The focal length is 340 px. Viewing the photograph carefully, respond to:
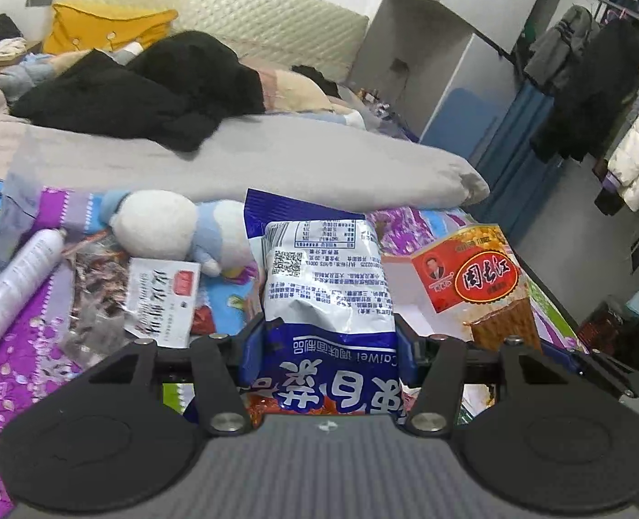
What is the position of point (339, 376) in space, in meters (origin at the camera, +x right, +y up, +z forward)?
(0.007, -0.044, 0.124)

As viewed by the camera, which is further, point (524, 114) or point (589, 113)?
point (524, 114)

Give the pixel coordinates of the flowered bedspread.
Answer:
(12, 356)

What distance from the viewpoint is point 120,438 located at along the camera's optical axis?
5.0 centimetres

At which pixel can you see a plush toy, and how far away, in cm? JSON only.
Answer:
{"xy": [162, 224], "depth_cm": 43.1}

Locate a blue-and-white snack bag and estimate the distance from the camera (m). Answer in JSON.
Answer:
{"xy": [325, 292], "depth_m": 0.133}

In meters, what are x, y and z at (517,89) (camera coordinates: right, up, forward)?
(1.456, 1.239, 1.963)

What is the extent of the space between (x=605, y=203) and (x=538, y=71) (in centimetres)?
78.9

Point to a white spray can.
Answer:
(15, 287)

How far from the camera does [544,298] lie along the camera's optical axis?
0.851 meters

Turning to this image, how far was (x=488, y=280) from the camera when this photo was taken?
19.9 cm

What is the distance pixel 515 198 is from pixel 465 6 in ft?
4.623

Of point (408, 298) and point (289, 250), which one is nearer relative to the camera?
point (289, 250)

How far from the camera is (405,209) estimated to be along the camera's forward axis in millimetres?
871

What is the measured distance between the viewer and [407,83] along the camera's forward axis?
2.004 metres

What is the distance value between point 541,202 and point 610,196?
0.803 m

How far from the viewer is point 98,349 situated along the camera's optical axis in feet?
1.105

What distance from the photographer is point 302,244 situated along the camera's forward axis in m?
0.148

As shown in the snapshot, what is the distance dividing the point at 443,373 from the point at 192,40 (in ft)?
3.158

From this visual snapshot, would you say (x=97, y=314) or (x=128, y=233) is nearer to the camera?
(x=97, y=314)

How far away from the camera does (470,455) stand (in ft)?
0.160
